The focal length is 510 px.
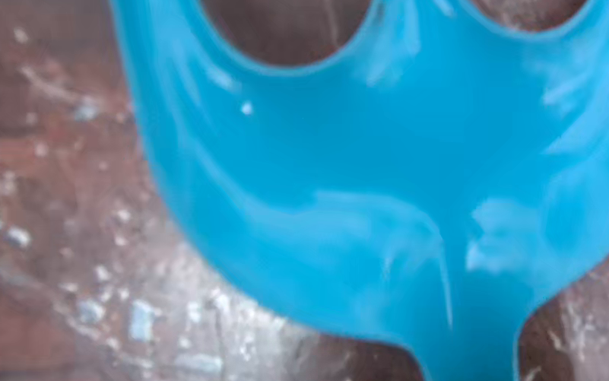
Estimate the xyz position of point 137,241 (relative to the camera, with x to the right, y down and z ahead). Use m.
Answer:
(-0.025, 0.007, 0.097)

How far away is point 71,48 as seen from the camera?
0.088 metres

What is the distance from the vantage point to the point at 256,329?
98 millimetres

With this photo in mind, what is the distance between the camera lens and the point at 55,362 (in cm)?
10.8

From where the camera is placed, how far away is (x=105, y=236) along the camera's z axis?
9.7 cm

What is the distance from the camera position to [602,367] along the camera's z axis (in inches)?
3.40

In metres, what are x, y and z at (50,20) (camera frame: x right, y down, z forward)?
(-0.034, -0.023, 0.087)

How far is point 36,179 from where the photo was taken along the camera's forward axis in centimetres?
9.6

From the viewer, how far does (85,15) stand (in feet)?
0.281

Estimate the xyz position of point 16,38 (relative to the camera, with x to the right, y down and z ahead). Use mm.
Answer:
(-39, -21, 89)

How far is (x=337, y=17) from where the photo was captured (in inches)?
3.03

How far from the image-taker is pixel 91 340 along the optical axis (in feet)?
0.344
